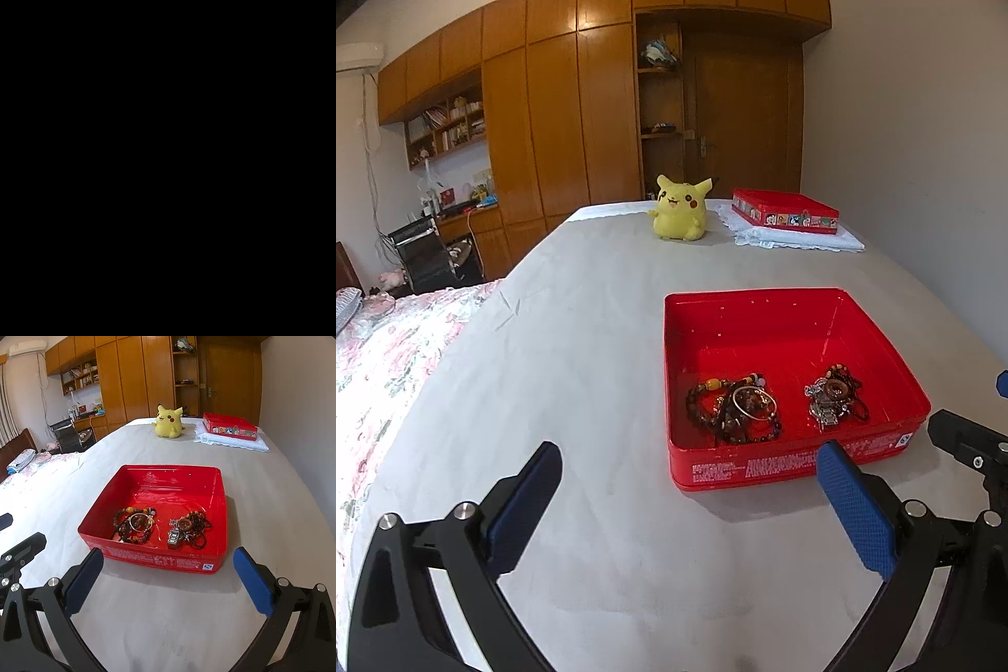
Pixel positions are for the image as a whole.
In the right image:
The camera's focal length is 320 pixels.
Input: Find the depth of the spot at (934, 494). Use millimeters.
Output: 201 mm
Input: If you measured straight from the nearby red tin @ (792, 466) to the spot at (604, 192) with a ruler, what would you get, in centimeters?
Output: 214.9 cm
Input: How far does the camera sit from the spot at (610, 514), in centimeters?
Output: 23.4 cm
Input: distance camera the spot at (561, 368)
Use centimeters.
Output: 38.8 cm
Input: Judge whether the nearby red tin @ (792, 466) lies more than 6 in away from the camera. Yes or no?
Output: Yes
